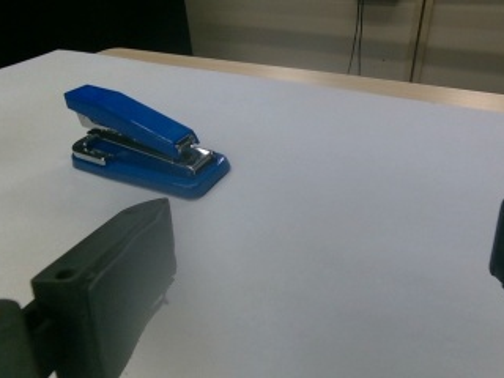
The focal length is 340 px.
[request] Planning a pinch grasp: is the blue stapler @ <139, 148> narrower than the 4 cm finger gap? (Y/N)
[reply] N
[request] What distance is the blue stapler @ <139, 148> from the camera at (cm)?
[reply] It's about 26 cm away.
